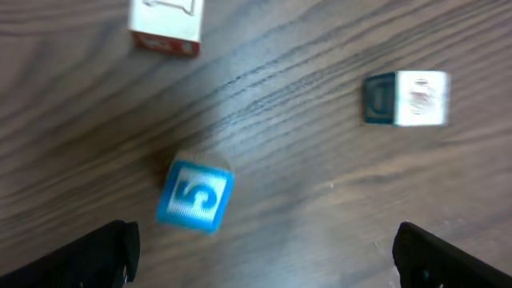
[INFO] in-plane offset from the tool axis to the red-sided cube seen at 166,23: 4 centimetres to the left; 7 centimetres up.
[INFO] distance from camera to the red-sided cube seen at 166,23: 11 centimetres.
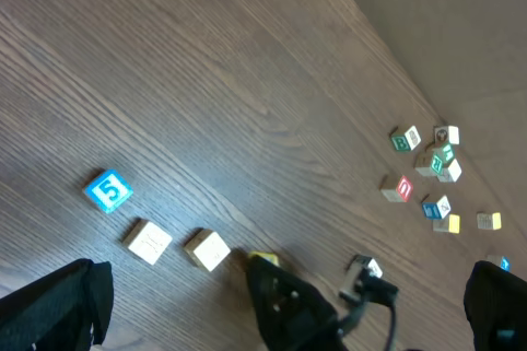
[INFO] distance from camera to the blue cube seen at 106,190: 31 centimetres.
